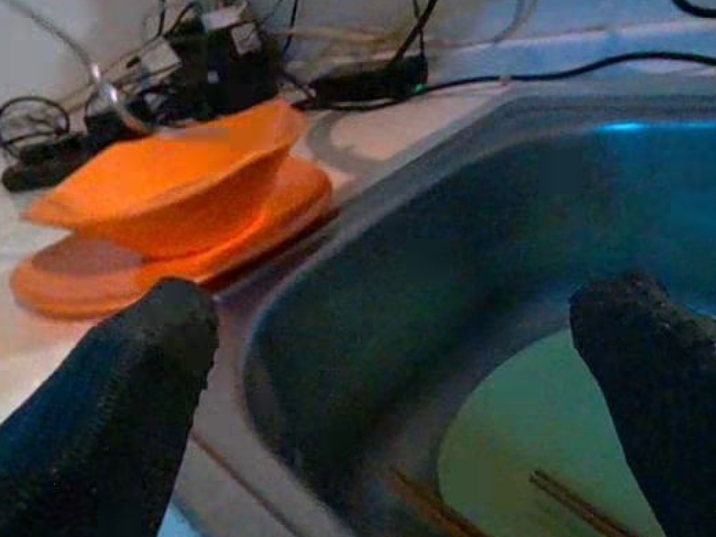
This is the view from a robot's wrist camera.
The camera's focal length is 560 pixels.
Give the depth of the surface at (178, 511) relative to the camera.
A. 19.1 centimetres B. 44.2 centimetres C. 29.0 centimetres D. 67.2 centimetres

A.

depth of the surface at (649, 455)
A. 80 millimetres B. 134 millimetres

A.

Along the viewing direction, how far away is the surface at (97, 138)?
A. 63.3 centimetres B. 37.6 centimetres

A.

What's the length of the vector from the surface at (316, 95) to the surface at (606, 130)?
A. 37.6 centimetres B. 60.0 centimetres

A.

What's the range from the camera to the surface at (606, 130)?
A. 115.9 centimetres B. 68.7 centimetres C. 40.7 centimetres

C.

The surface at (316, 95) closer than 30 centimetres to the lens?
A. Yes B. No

B.

